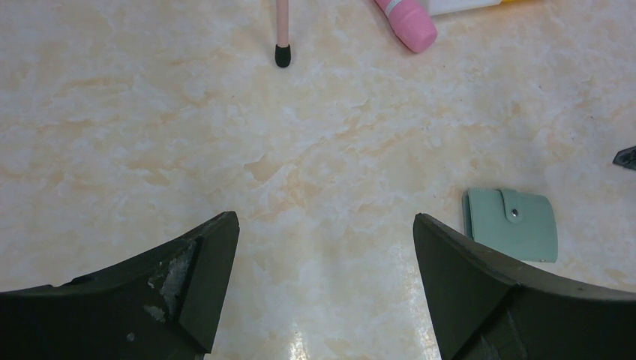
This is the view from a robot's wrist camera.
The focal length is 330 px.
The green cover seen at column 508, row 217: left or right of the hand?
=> right
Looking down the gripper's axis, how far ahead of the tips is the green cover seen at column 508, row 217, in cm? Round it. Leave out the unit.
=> 13
